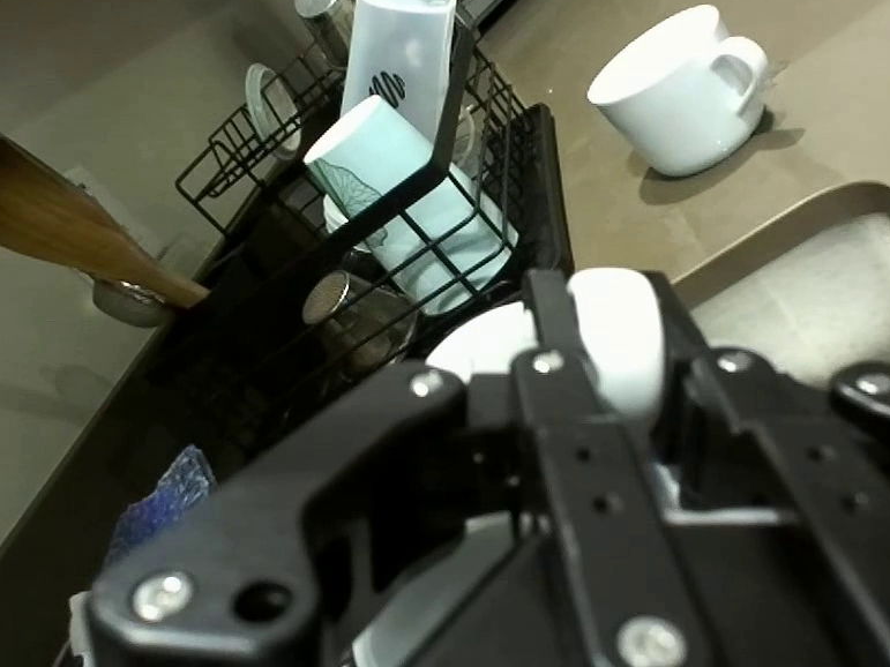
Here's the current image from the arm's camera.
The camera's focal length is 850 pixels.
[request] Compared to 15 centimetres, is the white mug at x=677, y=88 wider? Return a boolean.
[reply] False
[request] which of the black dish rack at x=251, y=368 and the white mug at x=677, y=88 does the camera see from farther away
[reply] The black dish rack
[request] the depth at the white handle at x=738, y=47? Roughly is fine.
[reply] 0.47 metres
